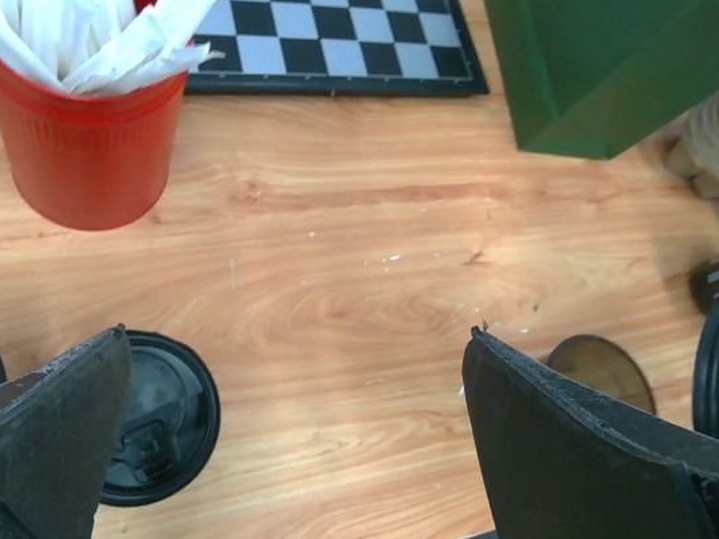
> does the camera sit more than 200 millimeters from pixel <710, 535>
no
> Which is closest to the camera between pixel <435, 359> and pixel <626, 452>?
pixel <626, 452>
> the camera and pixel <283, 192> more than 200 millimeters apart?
yes
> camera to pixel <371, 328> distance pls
about 436 millimeters
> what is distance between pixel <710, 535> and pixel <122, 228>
about 384 millimeters
